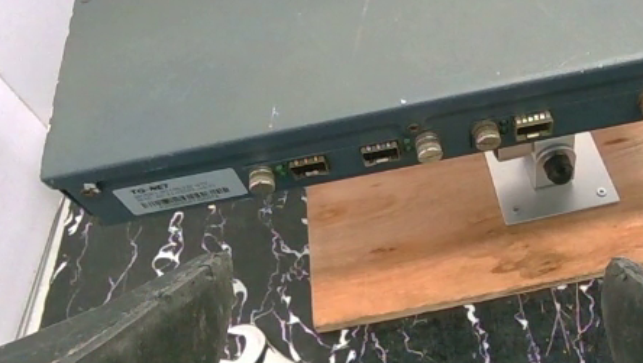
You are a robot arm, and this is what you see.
In camera coordinates, the spot at pixel (196,305) has a depth of 0.13 m.
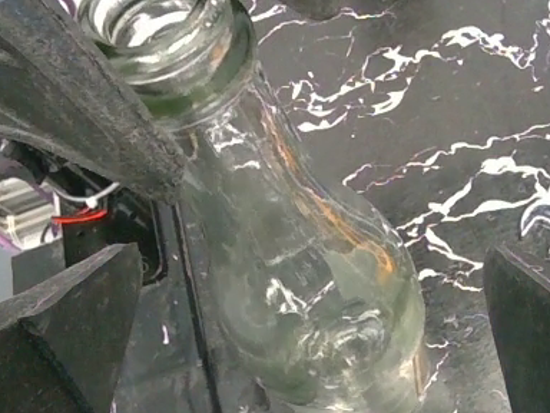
In camera coordinates, the spot at pixel (499,227) has a depth of 0.38 m.
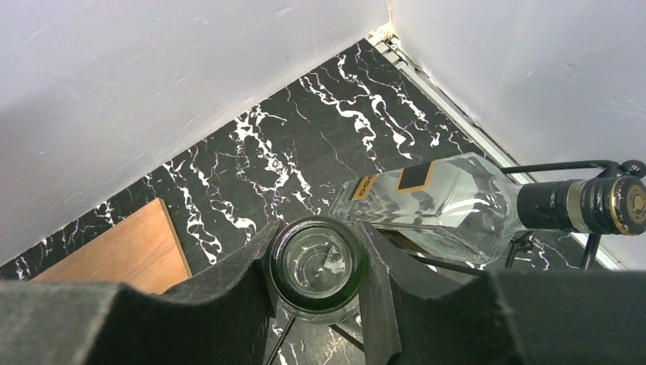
In camera coordinates, the spot at pixel (89,161) has a depth of 0.47 m.
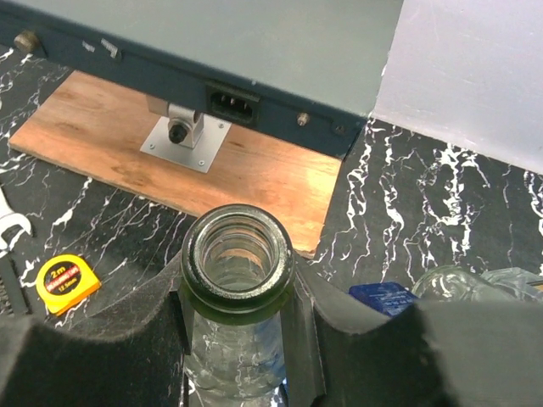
In camera coordinates, the spot at pixel (455,125) has a depth of 0.60 m.
